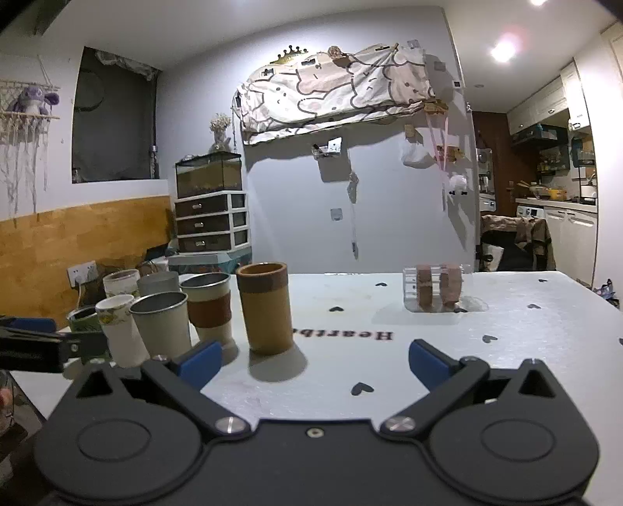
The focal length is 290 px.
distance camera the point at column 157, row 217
The camera is 143.8 cm from the point at column 157, row 217.
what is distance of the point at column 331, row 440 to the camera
Close to 5.2 cm.
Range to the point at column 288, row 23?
Close to 111.0 cm.
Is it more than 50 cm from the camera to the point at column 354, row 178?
yes
